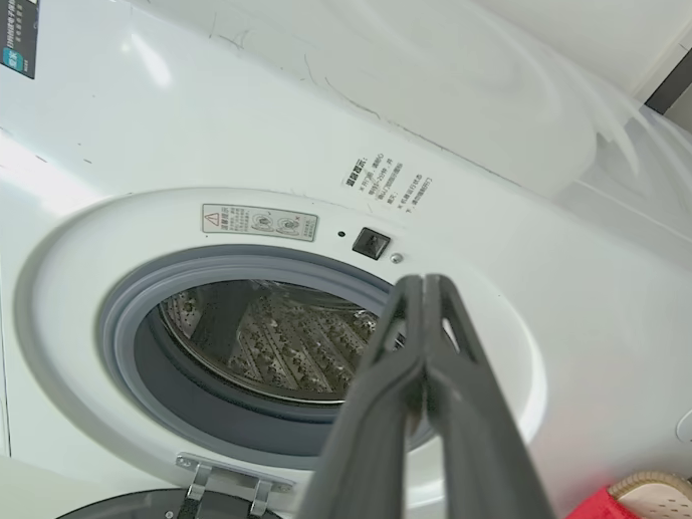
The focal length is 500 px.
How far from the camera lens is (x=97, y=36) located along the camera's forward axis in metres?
0.276

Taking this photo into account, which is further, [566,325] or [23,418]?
[23,418]

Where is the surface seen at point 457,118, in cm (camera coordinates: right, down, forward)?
(7.5, -9.6, 33.0)

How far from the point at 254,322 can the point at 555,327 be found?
21.28 inches

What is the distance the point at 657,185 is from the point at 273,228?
35.4 cm

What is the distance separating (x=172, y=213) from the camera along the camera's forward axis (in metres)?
0.369

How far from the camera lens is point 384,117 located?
283 millimetres

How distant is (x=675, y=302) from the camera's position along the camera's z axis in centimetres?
33.8

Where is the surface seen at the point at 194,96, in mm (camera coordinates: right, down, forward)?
(-83, -91, 289)

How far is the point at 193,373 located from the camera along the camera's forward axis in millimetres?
610

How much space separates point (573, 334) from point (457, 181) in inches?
6.74

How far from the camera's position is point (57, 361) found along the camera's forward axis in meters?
0.515

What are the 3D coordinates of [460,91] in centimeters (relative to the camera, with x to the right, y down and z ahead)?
(8.7, -13.0, 37.2)

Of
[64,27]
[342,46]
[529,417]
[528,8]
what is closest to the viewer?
[64,27]

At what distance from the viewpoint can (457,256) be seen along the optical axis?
0.336 m

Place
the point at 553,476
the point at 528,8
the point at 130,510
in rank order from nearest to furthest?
the point at 553,476 < the point at 130,510 < the point at 528,8

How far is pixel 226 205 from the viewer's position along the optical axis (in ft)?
1.175

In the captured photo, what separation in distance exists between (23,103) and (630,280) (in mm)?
403

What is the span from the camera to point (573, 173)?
0.355 meters

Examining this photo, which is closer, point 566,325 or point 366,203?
point 366,203

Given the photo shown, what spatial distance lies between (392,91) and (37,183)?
0.237 meters

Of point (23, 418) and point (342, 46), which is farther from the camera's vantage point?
point (23, 418)

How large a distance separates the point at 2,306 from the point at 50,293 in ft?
0.131
